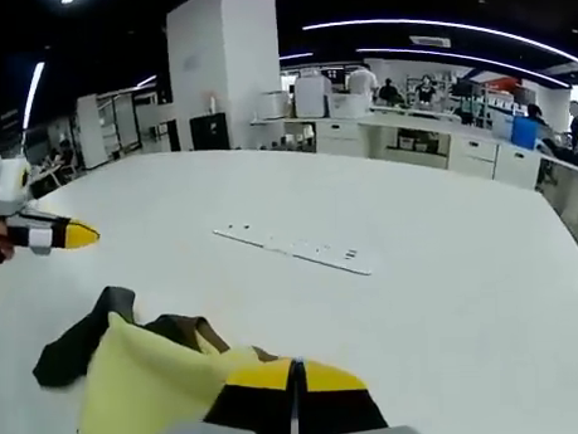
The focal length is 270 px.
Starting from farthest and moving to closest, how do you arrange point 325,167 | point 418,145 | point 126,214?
point 418,145 → point 325,167 → point 126,214

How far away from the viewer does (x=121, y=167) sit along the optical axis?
4.211 feet

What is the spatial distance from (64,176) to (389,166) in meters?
5.823

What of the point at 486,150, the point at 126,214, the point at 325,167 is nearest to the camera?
the point at 126,214

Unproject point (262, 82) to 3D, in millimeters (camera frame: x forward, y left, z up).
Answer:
(2838, 310, 1594)

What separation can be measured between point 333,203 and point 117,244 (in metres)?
0.467

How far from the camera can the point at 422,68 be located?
5.134 meters

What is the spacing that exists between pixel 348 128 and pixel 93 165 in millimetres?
5729

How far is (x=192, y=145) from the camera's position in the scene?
2.963 metres

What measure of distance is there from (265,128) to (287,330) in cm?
290.4

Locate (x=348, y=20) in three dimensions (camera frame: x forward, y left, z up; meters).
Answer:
(3.850, -1.071, 3.667)

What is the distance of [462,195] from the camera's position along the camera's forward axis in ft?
1.861

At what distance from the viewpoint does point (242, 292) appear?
32.6cm

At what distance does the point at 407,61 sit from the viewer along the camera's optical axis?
5.253 metres

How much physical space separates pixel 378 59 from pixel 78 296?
280.32 inches

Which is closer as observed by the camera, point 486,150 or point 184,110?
point 486,150

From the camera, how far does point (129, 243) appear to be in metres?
0.470

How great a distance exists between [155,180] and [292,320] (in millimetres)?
833

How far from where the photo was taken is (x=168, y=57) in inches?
105.08

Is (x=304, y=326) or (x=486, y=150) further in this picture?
(x=486, y=150)

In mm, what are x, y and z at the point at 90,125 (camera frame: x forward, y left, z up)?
(4600, 4558, 2220)

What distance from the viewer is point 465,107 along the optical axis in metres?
4.178

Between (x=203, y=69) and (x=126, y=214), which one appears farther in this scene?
(x=203, y=69)
